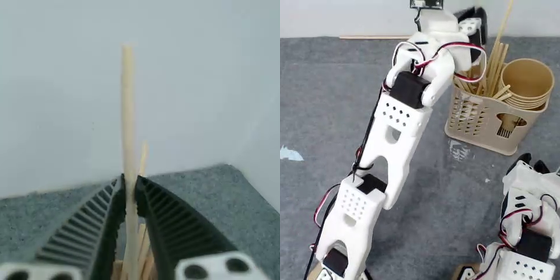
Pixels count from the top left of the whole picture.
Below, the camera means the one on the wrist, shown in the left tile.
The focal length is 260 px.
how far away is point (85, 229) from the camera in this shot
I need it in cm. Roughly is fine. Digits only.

9

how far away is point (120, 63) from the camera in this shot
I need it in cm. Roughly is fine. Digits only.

35

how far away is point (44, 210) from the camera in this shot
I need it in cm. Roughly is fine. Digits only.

41

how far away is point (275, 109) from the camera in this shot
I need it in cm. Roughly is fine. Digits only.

59

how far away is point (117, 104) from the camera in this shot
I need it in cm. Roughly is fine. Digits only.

40

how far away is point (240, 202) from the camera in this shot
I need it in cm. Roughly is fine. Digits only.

59

